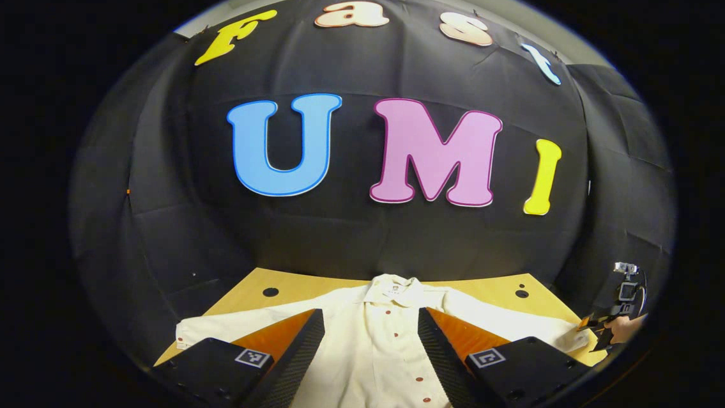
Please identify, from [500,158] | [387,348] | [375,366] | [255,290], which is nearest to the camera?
[375,366]

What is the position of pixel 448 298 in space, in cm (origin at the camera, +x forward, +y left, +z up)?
(49.9, -25.2, -31.3)

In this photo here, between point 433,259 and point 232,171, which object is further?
point 433,259

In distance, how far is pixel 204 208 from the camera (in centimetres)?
56.1

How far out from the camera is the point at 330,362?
0.291 meters

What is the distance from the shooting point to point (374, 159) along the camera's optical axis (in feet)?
1.627

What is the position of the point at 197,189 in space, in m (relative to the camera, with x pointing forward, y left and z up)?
(0.538, 0.573, 0.070)

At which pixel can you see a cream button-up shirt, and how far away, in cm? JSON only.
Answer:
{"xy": [372, 360], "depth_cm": 29.7}

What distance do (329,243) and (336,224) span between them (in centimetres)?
7.9

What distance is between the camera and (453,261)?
0.590 metres

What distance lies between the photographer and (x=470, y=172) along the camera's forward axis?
1.571ft

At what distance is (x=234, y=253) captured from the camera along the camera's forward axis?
0.640 m

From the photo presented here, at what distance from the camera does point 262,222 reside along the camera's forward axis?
0.585 m

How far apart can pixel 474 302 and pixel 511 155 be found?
0.502 meters

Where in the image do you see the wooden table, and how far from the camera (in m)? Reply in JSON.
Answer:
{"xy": [264, 282], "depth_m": 0.600}

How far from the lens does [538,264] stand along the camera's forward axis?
57.8 cm

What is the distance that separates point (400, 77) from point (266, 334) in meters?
0.585

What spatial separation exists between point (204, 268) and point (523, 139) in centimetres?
123.2
